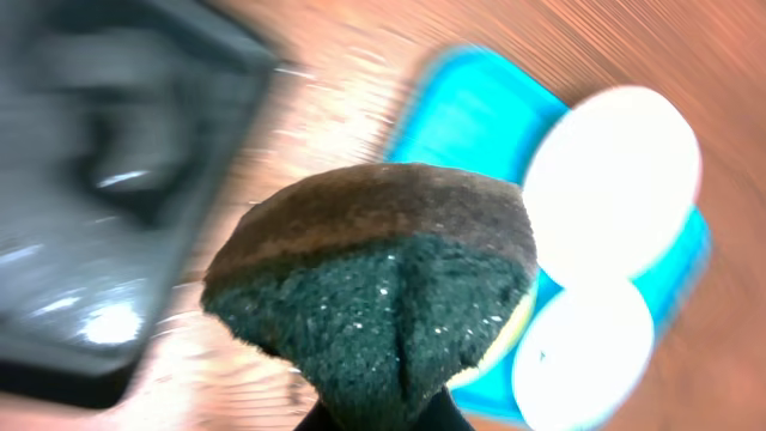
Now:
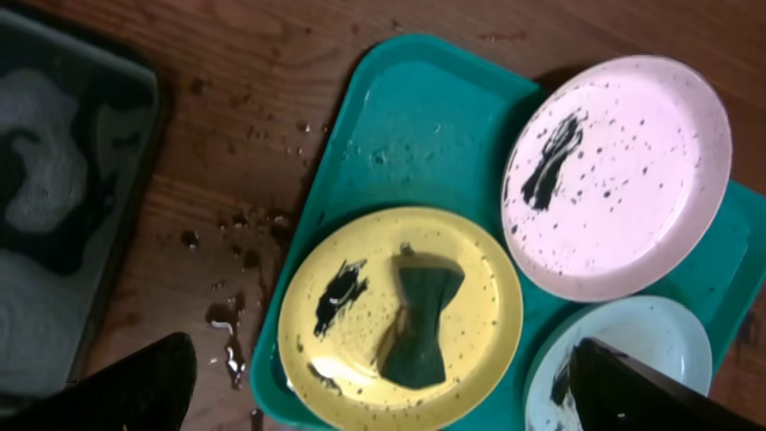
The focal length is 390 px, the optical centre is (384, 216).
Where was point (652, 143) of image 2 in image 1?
[631, 154]
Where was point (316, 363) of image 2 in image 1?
hidden
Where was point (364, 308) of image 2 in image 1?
hidden
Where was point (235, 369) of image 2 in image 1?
hidden
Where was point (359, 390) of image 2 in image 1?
hidden
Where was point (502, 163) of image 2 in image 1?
[520, 160]
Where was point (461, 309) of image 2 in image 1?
hidden
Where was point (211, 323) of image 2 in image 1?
hidden
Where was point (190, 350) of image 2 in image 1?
on the gripper
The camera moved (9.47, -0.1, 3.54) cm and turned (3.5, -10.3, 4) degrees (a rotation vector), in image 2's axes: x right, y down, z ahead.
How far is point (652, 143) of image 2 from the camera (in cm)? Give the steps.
Match in image 1: (631, 154)
Lens distortion: small
Corrected for the turn = (631, 154) rotated by (-3.5, 10.3, -4) degrees = (735, 149)
Shift in x = 735 - 652 = 83 px
Pixels from centre = 735 - 384 = 351 px
Depth = (focal length · move right - pixels from centre · move ahead) / shift = (390 · 9.47 - 351 · 3.54) / 83 = (3693.3 - 1242.54) / 83 = 2450.76 / 83 = 29.5 cm
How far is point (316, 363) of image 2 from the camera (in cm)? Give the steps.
Match in image 1: hidden, so can't triangulate
Depth by eye ≈ 30.4 cm
